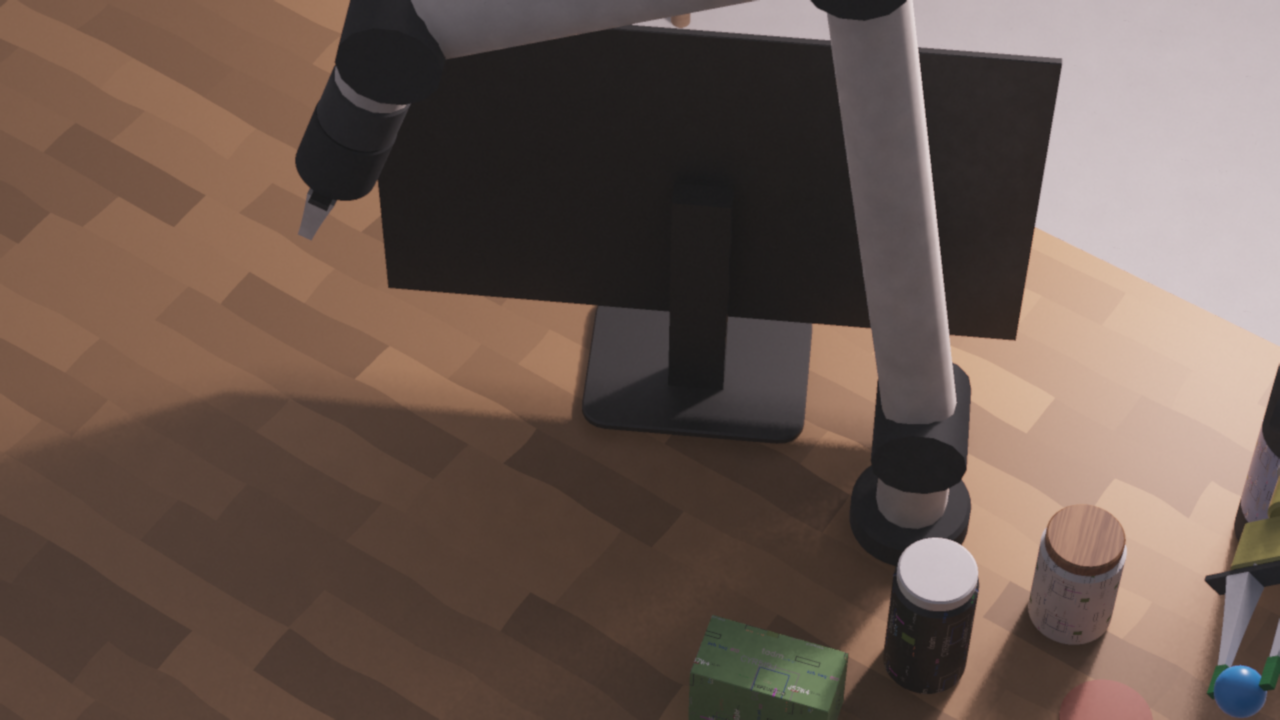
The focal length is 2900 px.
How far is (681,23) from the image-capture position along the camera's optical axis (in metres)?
4.14

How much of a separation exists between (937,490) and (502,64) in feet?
1.82

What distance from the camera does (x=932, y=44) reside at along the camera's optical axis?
412.8 centimetres

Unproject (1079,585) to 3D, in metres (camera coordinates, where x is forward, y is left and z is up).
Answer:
(2.609, -0.396, -0.203)

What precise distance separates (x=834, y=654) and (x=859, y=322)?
14.62 inches

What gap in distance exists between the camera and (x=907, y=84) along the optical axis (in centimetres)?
228.8

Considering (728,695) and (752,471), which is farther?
(752,471)

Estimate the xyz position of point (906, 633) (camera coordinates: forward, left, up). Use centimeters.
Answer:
(258.8, -23.8, -24.4)

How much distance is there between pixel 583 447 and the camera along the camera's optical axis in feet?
9.29

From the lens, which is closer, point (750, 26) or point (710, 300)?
point (710, 300)

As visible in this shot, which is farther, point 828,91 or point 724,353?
point 724,353

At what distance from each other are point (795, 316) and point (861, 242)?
0.36 metres

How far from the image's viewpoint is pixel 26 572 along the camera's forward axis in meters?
2.73

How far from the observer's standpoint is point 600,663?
8.776 feet

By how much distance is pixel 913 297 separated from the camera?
247.2cm

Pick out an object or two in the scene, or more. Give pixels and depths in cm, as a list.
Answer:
- box (764, 676): 257.1 cm
- jar (1077, 574): 260.2 cm

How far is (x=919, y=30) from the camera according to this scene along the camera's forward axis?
13.600 ft

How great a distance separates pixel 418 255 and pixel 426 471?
21.0 cm
